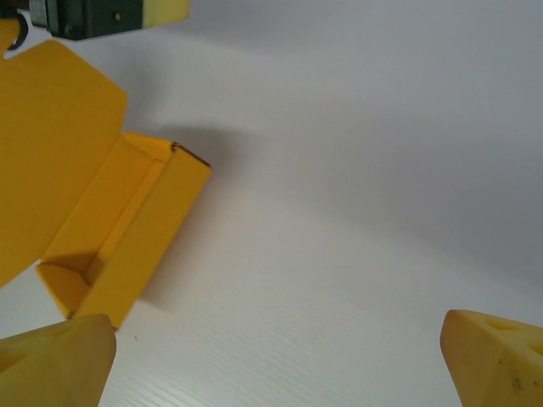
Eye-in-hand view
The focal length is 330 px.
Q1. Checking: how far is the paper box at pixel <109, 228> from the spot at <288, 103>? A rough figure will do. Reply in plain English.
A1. I get 22 centimetres.

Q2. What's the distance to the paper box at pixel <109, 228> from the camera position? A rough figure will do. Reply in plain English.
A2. Depth: 34 centimetres.

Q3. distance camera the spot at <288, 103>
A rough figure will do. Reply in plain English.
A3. 32 centimetres or so.

